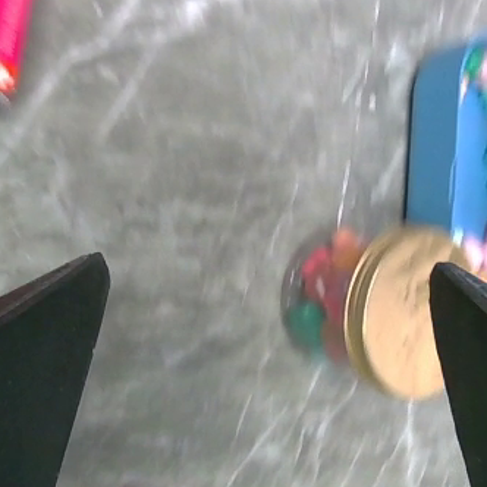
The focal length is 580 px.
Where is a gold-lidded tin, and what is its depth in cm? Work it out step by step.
Pixel: (386, 321)
Opposite edges: (384, 391), (419, 226)
Apparent size = sqrt((419 - 384)**2 + (391 - 226)**2) = 169 px
Actual size ~ 7.9 cm
Depth = focal length * actual size / apparent size = 580 * 7.9 / 169 = 27.1 cm
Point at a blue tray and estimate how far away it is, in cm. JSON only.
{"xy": [452, 128], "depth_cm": 32.6}
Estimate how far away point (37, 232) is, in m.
0.244
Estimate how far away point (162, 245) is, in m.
0.275
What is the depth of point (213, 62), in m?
0.290
